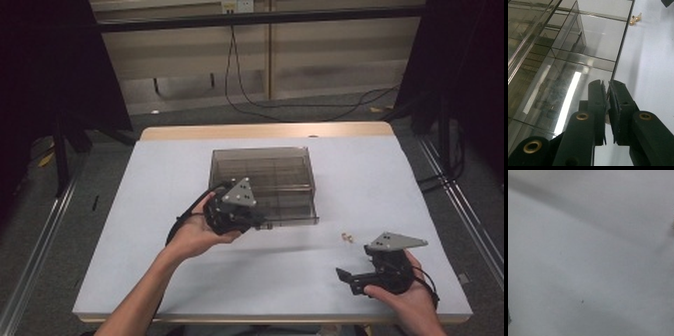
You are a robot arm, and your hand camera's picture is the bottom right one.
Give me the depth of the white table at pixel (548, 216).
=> 16.0 cm.
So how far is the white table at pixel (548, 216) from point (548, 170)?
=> 4.6 cm.
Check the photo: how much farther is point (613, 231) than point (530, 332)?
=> 2.9 cm.
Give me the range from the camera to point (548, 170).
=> 18.5 cm.
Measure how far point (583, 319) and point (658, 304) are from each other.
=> 3.9 cm.
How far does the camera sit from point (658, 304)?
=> 12.1 cm.
